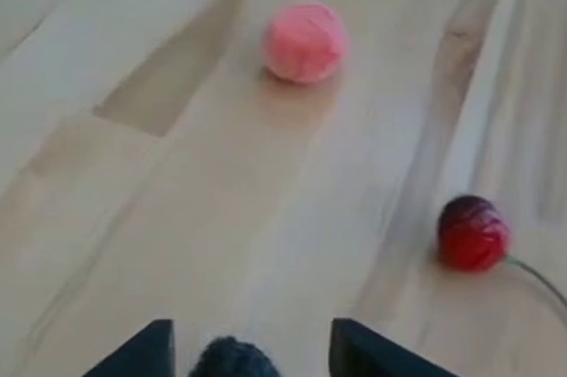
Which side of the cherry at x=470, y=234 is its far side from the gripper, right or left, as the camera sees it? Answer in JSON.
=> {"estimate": "right"}
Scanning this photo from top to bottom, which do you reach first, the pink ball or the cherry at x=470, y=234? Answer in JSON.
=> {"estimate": "the pink ball"}
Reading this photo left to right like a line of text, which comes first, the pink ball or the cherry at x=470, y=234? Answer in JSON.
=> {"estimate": "the pink ball"}
